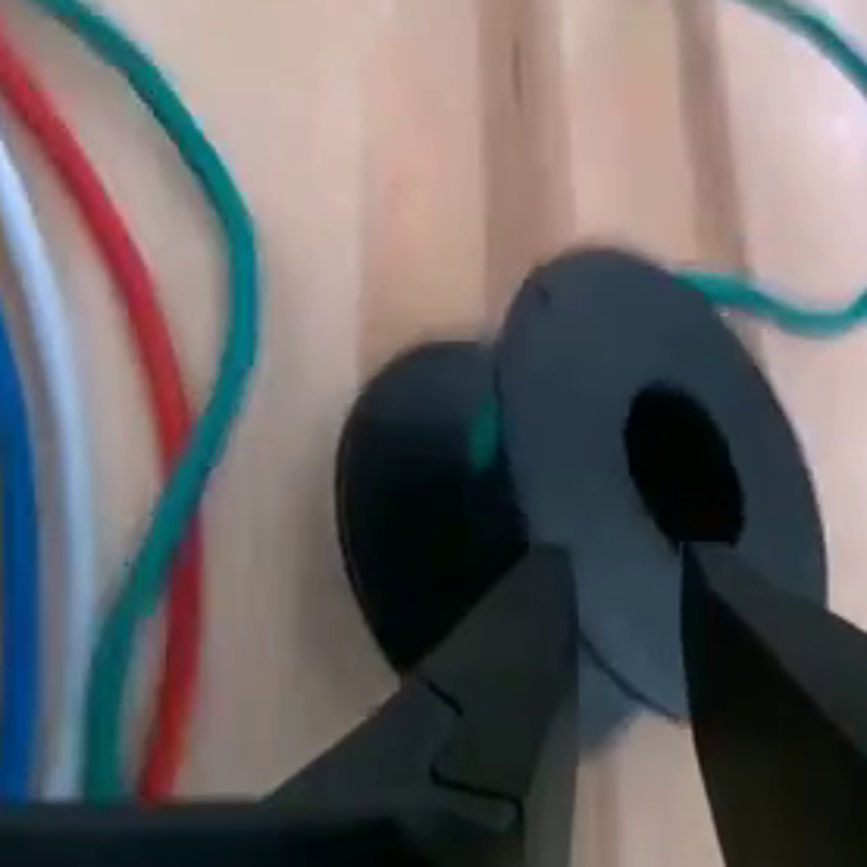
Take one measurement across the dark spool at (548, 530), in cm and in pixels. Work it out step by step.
True size ≈ 6.6 cm
Opposite edges: (377, 636), (772, 393)
Size in pixels = sqrt((772 - 377)^2 + (636 - 393)^2) = 464 px
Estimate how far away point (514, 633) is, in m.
0.081
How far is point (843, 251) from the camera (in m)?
0.227
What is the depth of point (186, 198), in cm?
14.9
